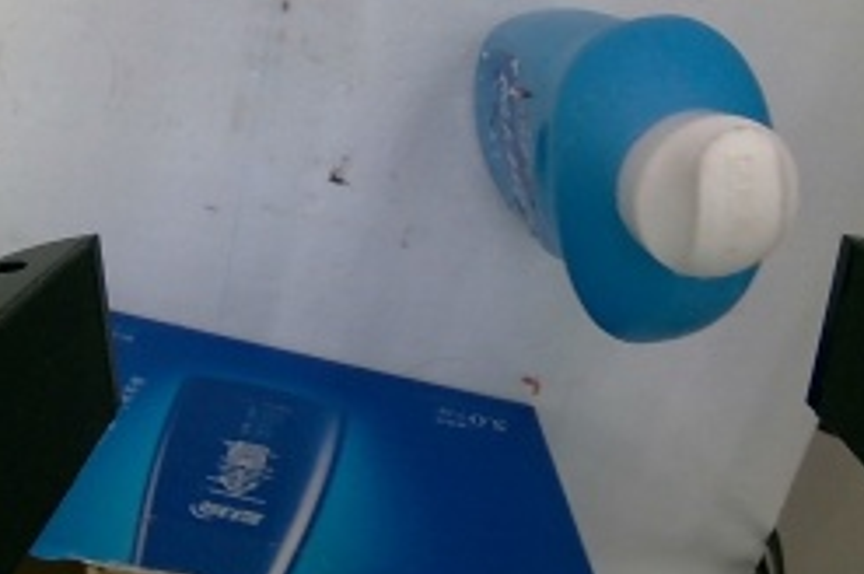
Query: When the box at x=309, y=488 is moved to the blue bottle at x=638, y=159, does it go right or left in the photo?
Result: right
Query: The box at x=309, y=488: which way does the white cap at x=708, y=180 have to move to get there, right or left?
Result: left
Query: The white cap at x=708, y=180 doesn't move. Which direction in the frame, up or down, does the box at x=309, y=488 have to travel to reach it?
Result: up
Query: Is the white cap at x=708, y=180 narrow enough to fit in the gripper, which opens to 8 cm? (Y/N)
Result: Y
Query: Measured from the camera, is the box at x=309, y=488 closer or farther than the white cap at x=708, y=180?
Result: farther
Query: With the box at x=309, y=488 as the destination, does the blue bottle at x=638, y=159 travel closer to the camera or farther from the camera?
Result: farther
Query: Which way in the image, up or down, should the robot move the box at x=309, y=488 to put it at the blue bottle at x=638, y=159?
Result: up
